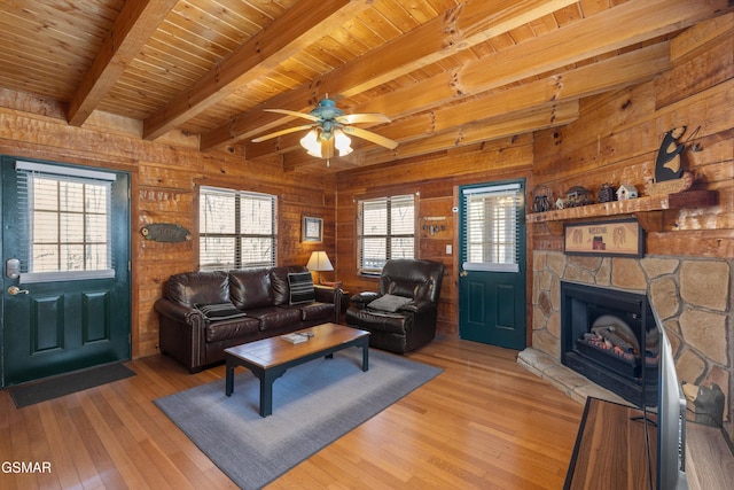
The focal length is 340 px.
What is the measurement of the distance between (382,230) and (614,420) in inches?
161

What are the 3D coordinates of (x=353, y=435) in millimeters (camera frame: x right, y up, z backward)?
(-92, -1333, -2381)

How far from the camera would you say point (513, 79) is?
2422mm

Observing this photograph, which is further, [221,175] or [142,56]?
[221,175]

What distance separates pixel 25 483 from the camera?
1.89m

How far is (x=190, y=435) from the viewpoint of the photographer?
7.68 feet

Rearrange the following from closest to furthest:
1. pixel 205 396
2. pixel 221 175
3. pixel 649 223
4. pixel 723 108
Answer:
pixel 723 108
pixel 649 223
pixel 205 396
pixel 221 175

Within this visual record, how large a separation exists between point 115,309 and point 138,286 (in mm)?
316

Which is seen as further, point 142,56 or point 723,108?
point 142,56

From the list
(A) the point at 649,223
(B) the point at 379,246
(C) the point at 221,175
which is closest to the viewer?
(A) the point at 649,223

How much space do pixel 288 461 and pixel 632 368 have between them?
2.67 meters

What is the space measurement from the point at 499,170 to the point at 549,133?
74 centimetres

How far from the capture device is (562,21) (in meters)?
2.15

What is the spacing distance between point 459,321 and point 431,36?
3.62 meters

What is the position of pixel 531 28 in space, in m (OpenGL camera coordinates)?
(1.07, 1.41, -2.21)

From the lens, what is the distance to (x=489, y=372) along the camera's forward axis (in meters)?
3.50

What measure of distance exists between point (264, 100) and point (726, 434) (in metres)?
4.17

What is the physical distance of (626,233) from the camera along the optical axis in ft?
8.96

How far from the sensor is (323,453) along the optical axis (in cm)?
218

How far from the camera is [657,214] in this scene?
2.42 m

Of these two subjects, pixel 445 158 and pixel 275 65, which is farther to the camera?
pixel 445 158

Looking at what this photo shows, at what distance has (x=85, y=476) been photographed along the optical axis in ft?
6.38

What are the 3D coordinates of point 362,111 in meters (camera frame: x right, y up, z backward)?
(-0.04, 1.29, -3.29)
